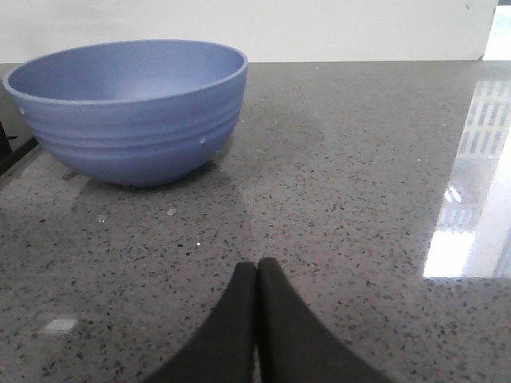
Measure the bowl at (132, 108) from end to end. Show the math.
Actual size ≈ 12.1 cm
Endpoints: (21, 113), (239, 113)
Size in the image = 239 − 21 = 218 px
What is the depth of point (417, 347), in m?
0.158
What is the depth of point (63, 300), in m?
0.181
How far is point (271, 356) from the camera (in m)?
0.069
